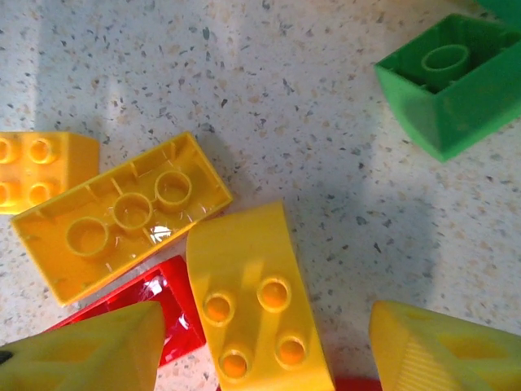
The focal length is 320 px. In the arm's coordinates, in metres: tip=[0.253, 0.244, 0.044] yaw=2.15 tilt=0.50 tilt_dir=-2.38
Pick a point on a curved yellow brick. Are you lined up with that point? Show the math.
Curved yellow brick: at (252, 286)
Spot straight below the gripper: (266, 317)
Error right in the image ≈ -0.003 m
Error up in the image ≈ 0.010 m
Image right, in the arm's axes = (cos(yaw), sin(yaw)) = (cos(2.15), sin(2.15)) = (-0.547, 0.837)
Image up, in the arm's axes = (-sin(yaw), cos(yaw)) = (-0.837, -0.547)
Move = error right × image right + error up × image up = -0.003 × (-0.547, 0.837) + 0.010 × (-0.837, -0.547) = (-0.007, -0.008) m
Goal = tip + move = (0.253, 0.244) + (-0.007, -0.008) = (0.246, 0.236) m
Distance to move = √((-0.007)² + (-0.008)²) = 0.011 m
Lined up (within 0.02 m)? 0.011 < 0.02, so yes
